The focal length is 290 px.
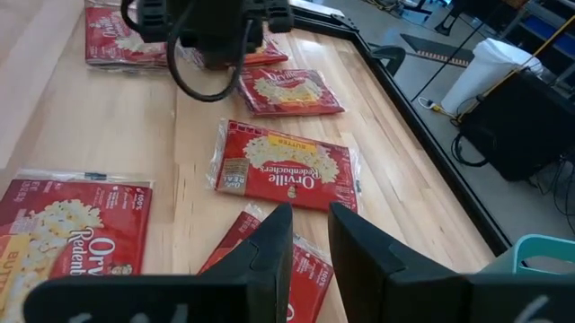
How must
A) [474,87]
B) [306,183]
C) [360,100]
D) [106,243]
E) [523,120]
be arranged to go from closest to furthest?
[106,243], [306,183], [360,100], [523,120], [474,87]

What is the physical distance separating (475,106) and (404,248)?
8.520 ft

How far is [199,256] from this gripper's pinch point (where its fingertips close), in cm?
17.8

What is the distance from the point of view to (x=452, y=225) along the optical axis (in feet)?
1.253

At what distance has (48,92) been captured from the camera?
315 millimetres

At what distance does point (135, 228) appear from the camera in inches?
9.40

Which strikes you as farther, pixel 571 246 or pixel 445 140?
pixel 445 140

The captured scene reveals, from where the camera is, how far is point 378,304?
6.7cm

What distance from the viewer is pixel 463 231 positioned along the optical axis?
0.382m

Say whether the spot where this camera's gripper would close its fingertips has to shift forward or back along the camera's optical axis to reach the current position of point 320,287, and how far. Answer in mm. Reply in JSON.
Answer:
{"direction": "forward", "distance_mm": 144}

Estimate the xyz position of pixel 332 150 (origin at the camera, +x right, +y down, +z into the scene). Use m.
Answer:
(0.061, -0.017, 0.375)

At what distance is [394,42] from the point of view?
3.334 meters

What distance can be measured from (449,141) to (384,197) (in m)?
2.174

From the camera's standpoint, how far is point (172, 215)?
269mm

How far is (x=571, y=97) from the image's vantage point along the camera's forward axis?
2.055 m

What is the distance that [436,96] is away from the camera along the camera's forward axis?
2738 millimetres

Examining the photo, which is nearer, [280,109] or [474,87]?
[280,109]

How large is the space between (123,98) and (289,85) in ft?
0.751

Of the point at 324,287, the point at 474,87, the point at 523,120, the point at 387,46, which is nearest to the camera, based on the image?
the point at 324,287

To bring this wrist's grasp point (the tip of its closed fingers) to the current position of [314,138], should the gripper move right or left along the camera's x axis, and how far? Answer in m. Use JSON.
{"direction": "right", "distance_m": 0.029}

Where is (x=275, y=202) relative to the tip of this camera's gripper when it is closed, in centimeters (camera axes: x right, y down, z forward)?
(-2.1, 2.3, 20.0)

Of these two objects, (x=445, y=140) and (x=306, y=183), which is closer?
(x=306, y=183)

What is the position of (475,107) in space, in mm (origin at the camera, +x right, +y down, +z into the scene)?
(1443, -426, 2189)

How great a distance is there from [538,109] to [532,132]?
0.149 meters

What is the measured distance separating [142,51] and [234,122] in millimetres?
171

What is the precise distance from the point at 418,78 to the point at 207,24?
120.15 inches

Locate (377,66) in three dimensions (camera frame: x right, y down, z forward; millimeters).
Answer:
(193, -202, 606)
